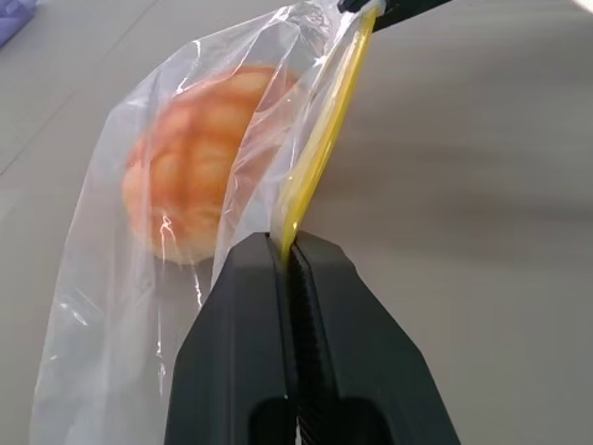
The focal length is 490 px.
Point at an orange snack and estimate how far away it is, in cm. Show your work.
Location: (187, 151)
Edges: (150, 248), (234, 70)
Apparent span = sqrt((234 - 150)^2 + (248 - 70)^2) = 197 px
Actual span: about 7.7 cm
Distance = focal length * actual span / apparent span = 490 * 7.7 / 197 = 19.2 cm
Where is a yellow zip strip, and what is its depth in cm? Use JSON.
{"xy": [302, 182], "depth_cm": 9.8}
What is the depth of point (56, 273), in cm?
20.9
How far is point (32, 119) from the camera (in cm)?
32.0
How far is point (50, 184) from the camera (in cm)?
26.1
